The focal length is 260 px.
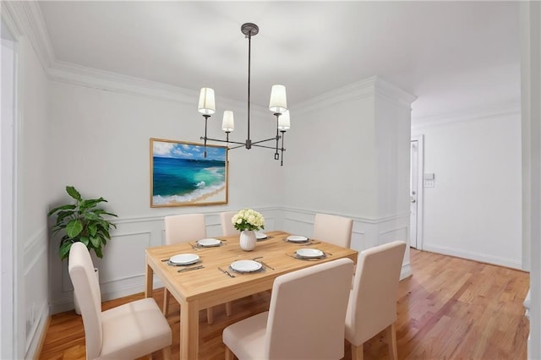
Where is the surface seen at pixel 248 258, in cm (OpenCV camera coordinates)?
(-17, 61, 198)

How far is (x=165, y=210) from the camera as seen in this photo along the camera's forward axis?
3223mm

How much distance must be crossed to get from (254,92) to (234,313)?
105 inches

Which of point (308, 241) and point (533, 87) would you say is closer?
point (533, 87)

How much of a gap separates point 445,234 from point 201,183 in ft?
13.7

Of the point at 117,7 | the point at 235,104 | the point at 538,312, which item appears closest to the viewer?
the point at 538,312

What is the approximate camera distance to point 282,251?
2.16 m

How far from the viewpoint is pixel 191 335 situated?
1.34m

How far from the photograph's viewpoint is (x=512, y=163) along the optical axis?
12.4 feet

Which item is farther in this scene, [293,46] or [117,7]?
[293,46]

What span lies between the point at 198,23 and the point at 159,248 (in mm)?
1831

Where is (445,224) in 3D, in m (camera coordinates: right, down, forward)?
(3.03, 0.77, 4.43)

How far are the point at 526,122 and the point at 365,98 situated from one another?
9.65 feet

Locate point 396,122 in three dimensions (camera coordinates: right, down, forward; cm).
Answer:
(166, -76, 338)

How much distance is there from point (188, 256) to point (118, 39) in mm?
1905

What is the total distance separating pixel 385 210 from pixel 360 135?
0.99 meters

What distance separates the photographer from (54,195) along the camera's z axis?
2.54 m

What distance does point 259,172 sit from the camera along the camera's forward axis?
4.12 m

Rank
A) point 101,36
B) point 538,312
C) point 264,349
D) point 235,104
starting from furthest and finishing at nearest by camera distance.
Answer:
point 235,104 > point 101,36 > point 264,349 > point 538,312

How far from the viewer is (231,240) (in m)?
2.48

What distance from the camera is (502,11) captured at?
176 centimetres

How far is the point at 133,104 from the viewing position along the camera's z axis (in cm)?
299

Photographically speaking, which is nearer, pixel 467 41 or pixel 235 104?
pixel 467 41
